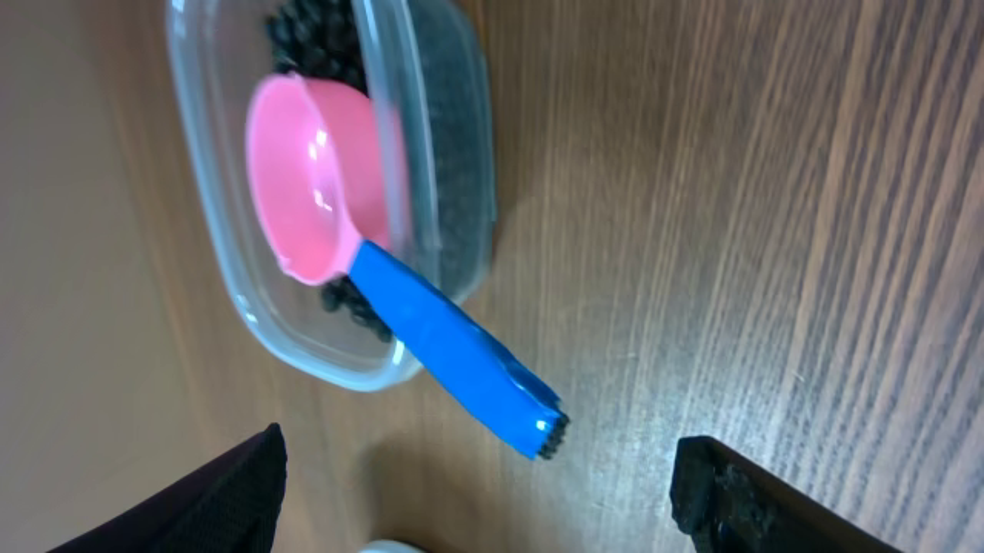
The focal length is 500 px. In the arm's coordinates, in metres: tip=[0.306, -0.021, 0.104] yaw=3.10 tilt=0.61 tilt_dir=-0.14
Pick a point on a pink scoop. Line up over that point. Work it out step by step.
Pink scoop: at (326, 125)
Going straight down, the gripper lands at: (668, 277)
Gap right in the image ~ -0.098 m
Gap up in the image ~ 0.053 m
Image right, in the arm's axes = (cos(yaw), sin(yaw)) = (cos(3.10), sin(3.10)) = (-0.999, 0.042)
Image up, in the arm's axes = (-sin(yaw), cos(yaw)) = (-0.042, -0.999)
Move = gap right * image right + gap up * image up = -0.098 * (-0.999, 0.042) + 0.053 * (-0.042, -0.999) = (0.096, -0.057) m
Target = tip + move = (0.306, -0.021) + (0.096, -0.057) = (0.402, -0.078) m
Distance to move = sqrt(0.096**2 + (-0.057)**2) = 0.112 m
Already lined up (within 0.02 m)? 0.112 >= 0.02, so no
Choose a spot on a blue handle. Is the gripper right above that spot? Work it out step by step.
Blue handle: at (508, 398)
Going straight down, the gripper lands at: (668, 277)
Gap right in the image ~ -0.013 m
Gap up in the image ~ -0.008 m
Image right, in the arm's axes = (cos(yaw), sin(yaw)) = (cos(3.10), sin(3.10)) = (-0.999, 0.042)
Image up, in the arm's axes = (-sin(yaw), cos(yaw)) = (-0.042, -0.999)
Move = gap right * image right + gap up * image up = -0.013 * (-0.999, 0.042) + (-0.008) * (-0.042, -0.999) = (0.013, 0.007) m
Target = tip + move = (0.306, -0.021) + (0.013, 0.007) = (0.319, -0.014) m
Distance to move = sqrt(0.013**2 + 0.007**2) = 0.015 m
Lined up (within 0.02 m)? 0.015 < 0.02, so yes
